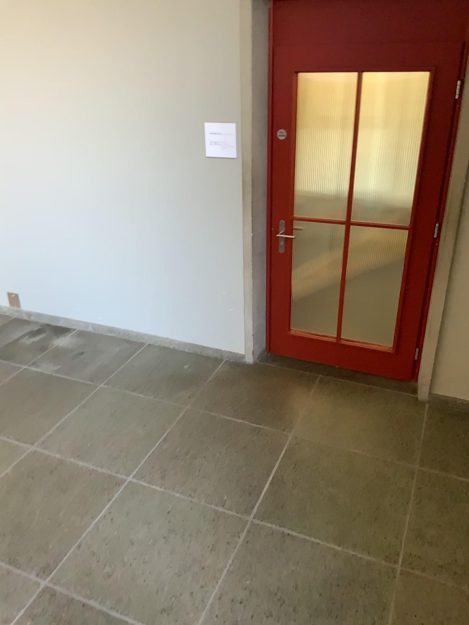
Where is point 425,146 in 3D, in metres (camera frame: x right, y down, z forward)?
(1.08, -0.90, 2.93)

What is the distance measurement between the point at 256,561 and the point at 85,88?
3079 mm

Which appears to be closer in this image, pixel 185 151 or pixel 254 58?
pixel 254 58

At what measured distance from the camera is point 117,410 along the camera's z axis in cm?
341

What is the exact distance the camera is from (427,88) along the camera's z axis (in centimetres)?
282

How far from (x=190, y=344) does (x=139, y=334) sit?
47cm

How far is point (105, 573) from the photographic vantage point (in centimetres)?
235

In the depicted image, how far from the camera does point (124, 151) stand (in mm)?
3582

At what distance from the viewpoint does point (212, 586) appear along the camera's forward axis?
90.0 inches

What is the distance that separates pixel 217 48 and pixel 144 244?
57.1 inches

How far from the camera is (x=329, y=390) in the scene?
3.55 metres

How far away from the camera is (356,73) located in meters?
2.93

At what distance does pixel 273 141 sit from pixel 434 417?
2017mm

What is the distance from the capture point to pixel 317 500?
2.69 metres

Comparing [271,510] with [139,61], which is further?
[139,61]

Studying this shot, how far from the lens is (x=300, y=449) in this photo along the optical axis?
3.04 meters

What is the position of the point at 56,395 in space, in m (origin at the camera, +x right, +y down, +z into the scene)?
(-1.23, 0.62, 3.58)

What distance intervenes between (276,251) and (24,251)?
87.6 inches

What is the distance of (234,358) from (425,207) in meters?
1.72

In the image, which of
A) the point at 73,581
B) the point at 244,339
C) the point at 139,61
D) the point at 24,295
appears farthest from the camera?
the point at 24,295

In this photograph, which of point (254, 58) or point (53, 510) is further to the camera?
point (254, 58)

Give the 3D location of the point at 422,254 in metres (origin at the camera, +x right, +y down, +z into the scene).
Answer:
(1.17, -0.32, 3.20)

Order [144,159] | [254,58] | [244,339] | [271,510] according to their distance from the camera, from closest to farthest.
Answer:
[271,510] < [254,58] < [144,159] < [244,339]
